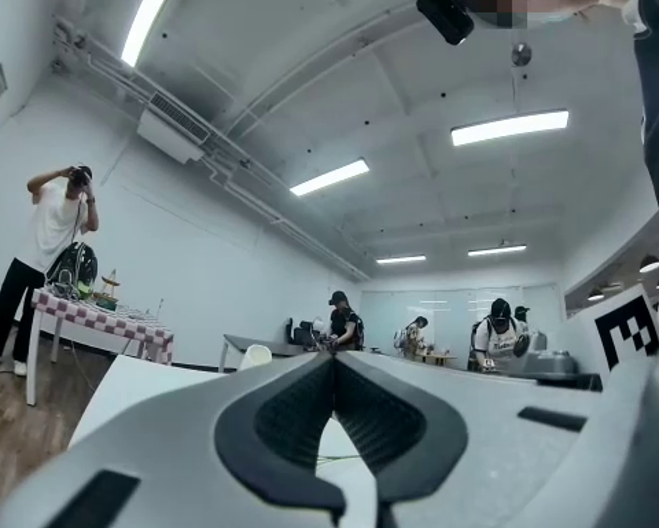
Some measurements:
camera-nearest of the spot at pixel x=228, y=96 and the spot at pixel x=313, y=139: spot at pixel x=228, y=96
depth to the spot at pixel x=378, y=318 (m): 5.43
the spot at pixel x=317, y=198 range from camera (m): 4.19
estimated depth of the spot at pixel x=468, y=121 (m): 1.99
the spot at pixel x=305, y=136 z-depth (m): 2.72
